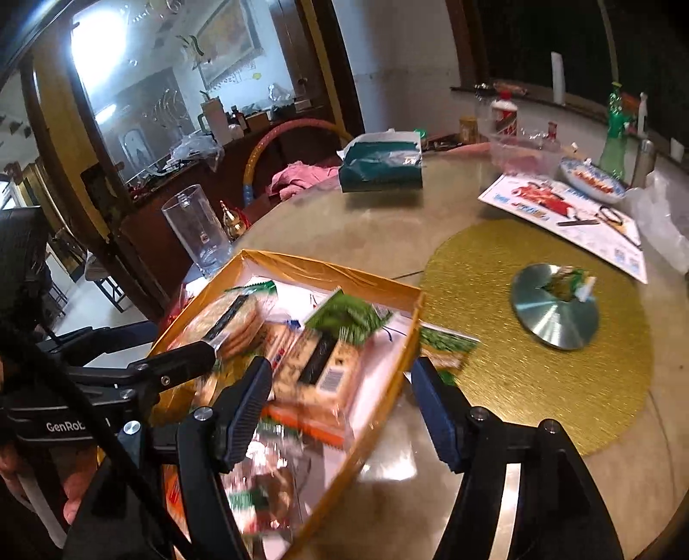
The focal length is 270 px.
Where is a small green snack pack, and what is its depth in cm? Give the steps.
Position in the image: (345, 317)
Endpoints: (319, 306), (376, 331)
Size in the image = √((376 − 319)² + (331 − 306)²) = 62 px
Physical size ≈ 4.9 cm
Distance = focal length × physical size / size in the image = 270 × 4.9 / 62 = 21.3 cm
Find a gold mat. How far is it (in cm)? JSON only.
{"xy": [538, 366], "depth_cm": 18.5}
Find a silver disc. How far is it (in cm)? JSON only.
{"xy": [553, 306], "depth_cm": 21.1}
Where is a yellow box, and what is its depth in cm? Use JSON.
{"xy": [327, 267], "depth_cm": 25.6}
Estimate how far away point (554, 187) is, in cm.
36.0
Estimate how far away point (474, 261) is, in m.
0.287
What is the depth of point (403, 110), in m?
1.428
